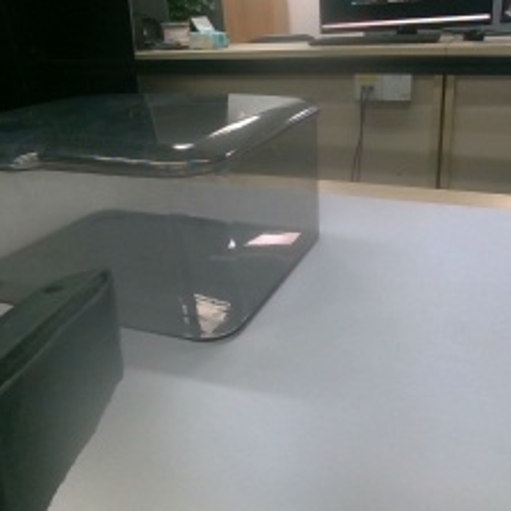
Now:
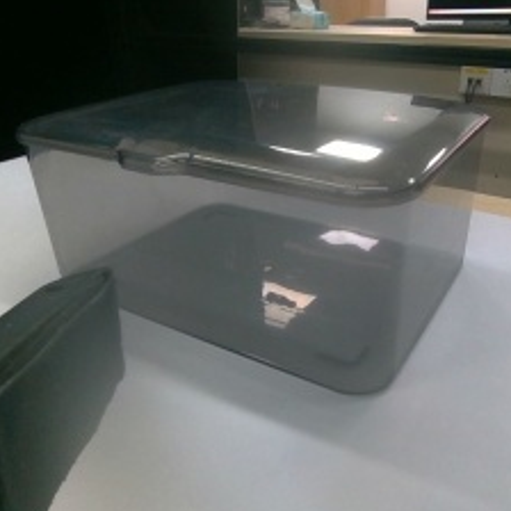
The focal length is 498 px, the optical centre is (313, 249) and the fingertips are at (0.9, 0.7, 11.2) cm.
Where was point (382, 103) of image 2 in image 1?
[240, 100]
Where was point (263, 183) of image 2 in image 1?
[107, 169]
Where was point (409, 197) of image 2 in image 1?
[227, 166]
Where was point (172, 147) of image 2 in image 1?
[29, 147]
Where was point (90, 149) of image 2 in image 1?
out of view
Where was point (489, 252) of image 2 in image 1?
[350, 226]
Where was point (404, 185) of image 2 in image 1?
[223, 157]
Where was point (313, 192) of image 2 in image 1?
[147, 170]
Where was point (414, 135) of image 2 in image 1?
[246, 119]
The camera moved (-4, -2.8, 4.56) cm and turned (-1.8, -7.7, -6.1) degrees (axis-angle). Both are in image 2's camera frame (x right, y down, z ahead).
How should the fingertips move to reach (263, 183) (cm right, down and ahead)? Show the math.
In image 1: (107, 169)
Lens distortion: small
Corrected for the turn = (107, 169) rotated by (1.8, 7.7, 6.1) degrees = (191, 139)
Shift in x = 191 - 263 = -72 px
Pixels from centre = 191 - 313 = -122 px
Depth = (focal length × move right - pixels from centre × move ahead) / shift = (498 × (-4) - (-122) × 4.56) / (-72) = (-1992 - (-556.32)) / (-72) = -1435.68 / (-72) = 19.9 cm
Right of the camera = (x - centre x) × depth / focal length = (263 - 313) × 19.9 / 498 = -2.0 cm
Down from the camera = (y - centre y) × depth / focal length = (183 - 249) × 19.9 / 498 = -2.6 cm
From the fingertips = (right, down, depth) - fingertips = (-2.0, -2.6, 19.9) - (0.9, 0.7, 11.2) = (-2.9, -3.3, 8.7) cm
Is that point where the fingertips would close? no
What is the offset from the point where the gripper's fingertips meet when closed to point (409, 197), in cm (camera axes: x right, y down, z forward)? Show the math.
In image 1: (227, 166)
Lens distortion: small
Corrected for the turn = (227, 166) rotated by (1.8, 7.7, 6.1) degrees = (304, 146)
Shift in x = 304 - 409 = -105 px
Pixels from centre = 304 - 313 = -9 px
Depth = (focal length × move right - pixels from centre × move ahead) / shift = (498 × (-4) - (-9) × 4.56) / (-105) = (-1992 - (-41.04)) / (-105) = -1950.96 / (-105) = 18.6 cm
Right of the camera = (x - centre x) × depth / focal length = (409 - 313) × 18.6 / 498 = 3.6 cm
Down from the camera = (y - centre y) × depth / focal length = (197 - 249) × 18.6 / 498 = -1.9 cm
From the fingertips = (right, down, depth) - fingertips = (3.6, -1.9, 18.6) - (0.9, 0.7, 11.2) = (2.7, -2.6, 7.4) cm
Is that point where the fingertips would close? no
